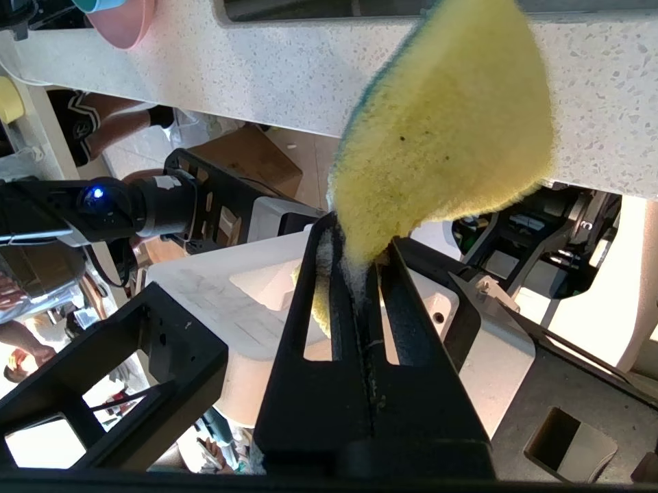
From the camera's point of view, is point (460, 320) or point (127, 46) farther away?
point (127, 46)

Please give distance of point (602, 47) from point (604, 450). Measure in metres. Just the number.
0.309

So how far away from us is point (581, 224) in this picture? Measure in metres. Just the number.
0.985

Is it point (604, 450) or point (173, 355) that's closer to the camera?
point (173, 355)

